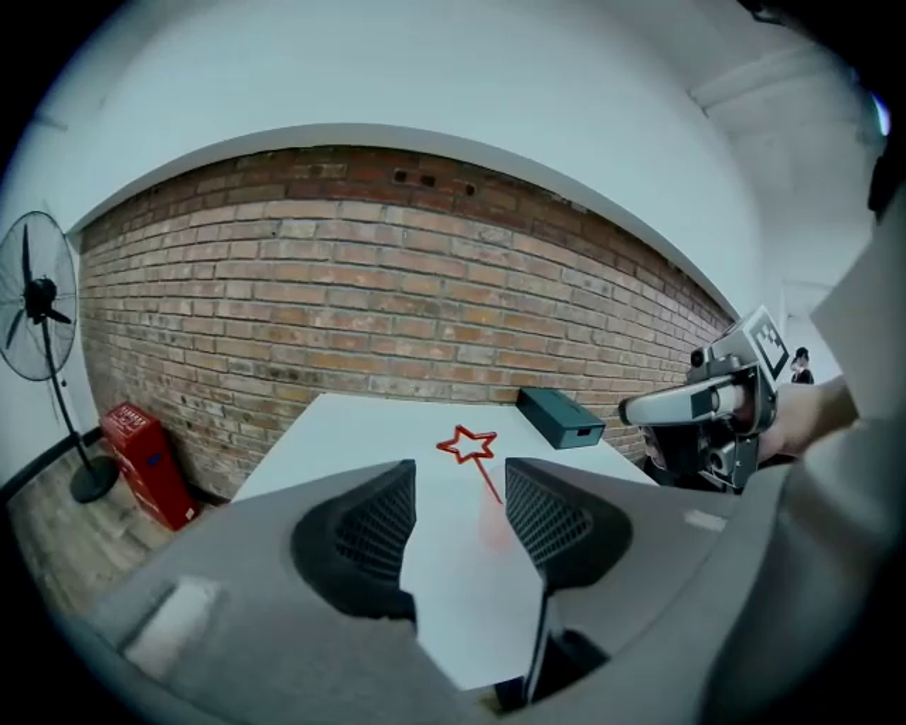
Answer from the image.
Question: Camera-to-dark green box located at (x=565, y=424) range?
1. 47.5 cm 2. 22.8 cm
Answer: 1

